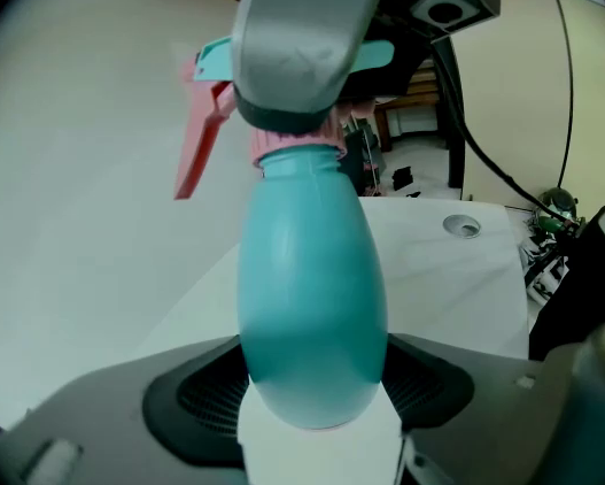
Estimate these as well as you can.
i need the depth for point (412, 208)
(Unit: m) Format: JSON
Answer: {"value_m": 0.31}
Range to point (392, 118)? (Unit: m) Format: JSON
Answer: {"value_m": 2.86}
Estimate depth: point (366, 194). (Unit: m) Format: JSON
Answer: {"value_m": 1.70}
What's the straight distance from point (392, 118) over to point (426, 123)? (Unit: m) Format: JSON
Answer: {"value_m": 0.73}
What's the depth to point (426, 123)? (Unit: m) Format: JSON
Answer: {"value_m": 2.66}
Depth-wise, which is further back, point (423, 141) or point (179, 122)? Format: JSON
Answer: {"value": "point (423, 141)"}
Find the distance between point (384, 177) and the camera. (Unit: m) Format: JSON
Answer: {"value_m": 2.15}
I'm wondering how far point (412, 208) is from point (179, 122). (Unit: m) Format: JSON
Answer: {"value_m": 1.25}
